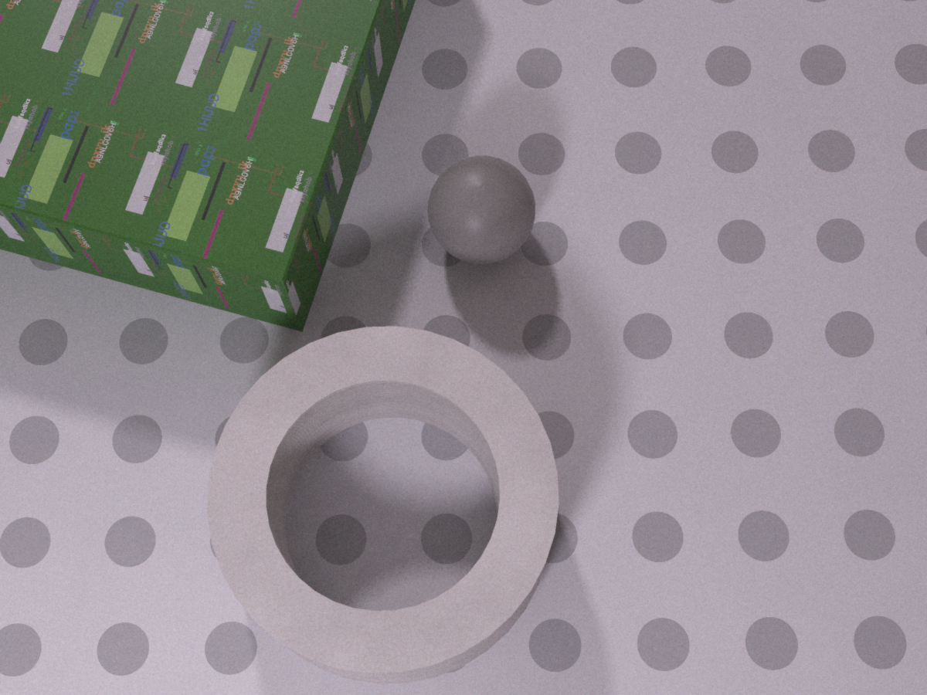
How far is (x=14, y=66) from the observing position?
0.487m

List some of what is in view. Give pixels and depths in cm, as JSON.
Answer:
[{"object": "ball", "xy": [481, 209], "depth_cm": 48.5}]

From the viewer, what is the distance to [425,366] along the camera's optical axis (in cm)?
45.8

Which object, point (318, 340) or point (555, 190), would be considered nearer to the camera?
point (318, 340)

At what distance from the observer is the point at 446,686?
0.472 m

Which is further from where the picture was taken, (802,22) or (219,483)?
(802,22)

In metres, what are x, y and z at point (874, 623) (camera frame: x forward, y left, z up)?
(0.478, -0.143, -0.096)

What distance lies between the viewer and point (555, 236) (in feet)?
1.717

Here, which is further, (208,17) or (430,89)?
(430,89)

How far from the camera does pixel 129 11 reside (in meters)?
0.493

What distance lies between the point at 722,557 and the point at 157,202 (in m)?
0.233

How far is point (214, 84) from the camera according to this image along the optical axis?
1.587ft

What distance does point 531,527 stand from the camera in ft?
1.446

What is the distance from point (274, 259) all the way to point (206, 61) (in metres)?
0.080

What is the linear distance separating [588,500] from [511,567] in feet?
0.211

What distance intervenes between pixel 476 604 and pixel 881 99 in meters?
0.263

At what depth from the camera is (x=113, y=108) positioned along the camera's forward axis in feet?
1.579

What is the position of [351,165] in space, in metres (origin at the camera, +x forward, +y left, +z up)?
(0.517, 0.042, 0.069)
